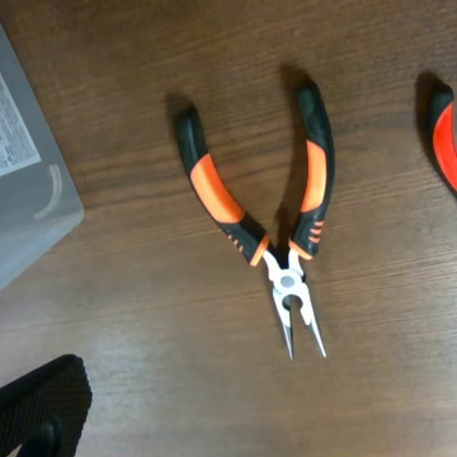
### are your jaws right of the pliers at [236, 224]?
yes

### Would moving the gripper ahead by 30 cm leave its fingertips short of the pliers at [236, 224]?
no

